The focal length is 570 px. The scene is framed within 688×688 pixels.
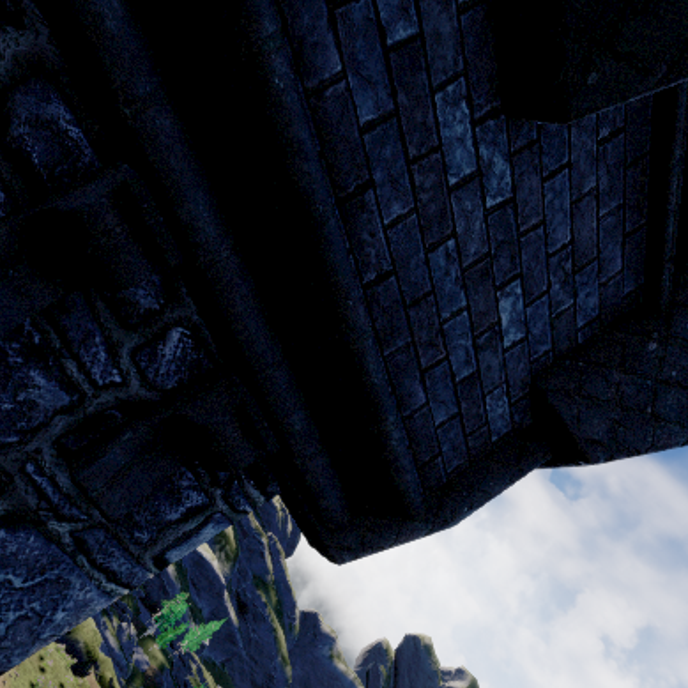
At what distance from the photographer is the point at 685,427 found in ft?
10.3

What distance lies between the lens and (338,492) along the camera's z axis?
111 inches

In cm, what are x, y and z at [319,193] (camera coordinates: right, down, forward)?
(-9, -49, 191)

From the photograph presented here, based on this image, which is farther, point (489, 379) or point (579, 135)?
point (489, 379)

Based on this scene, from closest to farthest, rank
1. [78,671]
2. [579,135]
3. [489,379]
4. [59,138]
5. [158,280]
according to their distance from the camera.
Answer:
[59,138] < [158,280] < [579,135] < [489,379] < [78,671]

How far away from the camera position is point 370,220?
84.2 inches

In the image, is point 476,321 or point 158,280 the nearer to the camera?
point 158,280

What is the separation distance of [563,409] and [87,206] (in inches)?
96.9

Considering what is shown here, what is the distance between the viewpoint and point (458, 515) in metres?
3.06

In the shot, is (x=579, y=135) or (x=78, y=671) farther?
(x=78, y=671)

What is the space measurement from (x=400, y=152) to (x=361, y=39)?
1.29 ft

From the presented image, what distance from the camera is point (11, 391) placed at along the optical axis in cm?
214

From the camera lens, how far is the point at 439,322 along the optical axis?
2.55 meters

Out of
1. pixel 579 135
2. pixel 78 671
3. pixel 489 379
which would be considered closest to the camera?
pixel 579 135

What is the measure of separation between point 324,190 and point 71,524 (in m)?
1.95

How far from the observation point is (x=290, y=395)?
2381 mm

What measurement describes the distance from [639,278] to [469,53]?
1.69 m

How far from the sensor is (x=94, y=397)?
235 cm

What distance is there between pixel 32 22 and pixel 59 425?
4.94ft

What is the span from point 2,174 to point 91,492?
4.31 feet

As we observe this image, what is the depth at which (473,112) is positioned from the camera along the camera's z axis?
2.19 meters

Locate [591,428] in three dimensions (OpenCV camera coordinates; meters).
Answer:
(1.24, 0.44, 3.05)

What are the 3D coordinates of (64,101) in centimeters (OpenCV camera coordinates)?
(-95, -82, 187)
